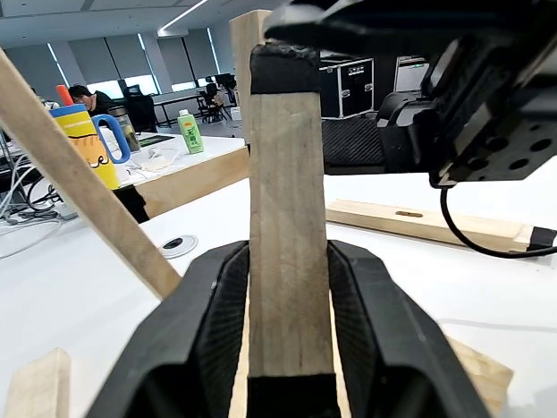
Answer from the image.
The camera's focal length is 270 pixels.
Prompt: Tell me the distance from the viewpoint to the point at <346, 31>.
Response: 7.9 cm

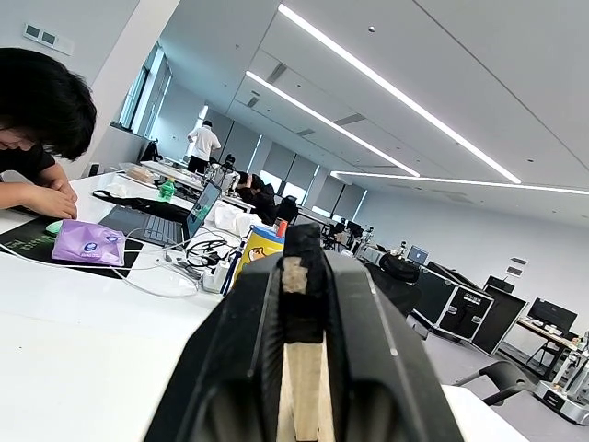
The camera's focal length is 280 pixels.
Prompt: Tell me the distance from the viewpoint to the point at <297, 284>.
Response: 8.2 cm

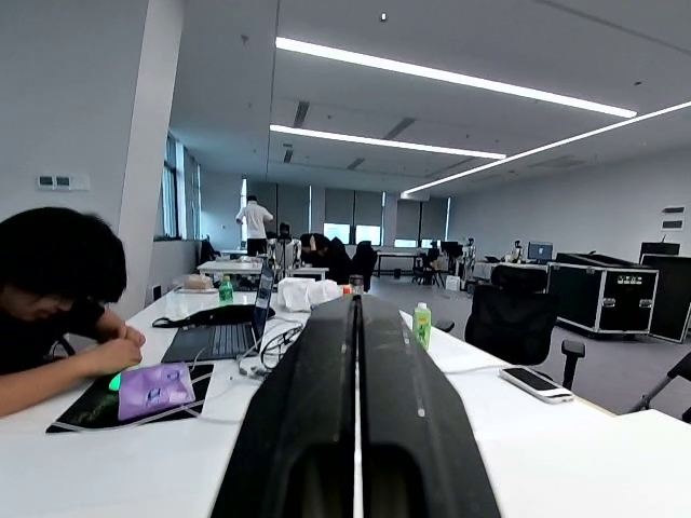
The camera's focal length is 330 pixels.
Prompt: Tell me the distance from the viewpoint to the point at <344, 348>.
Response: 7.0 cm

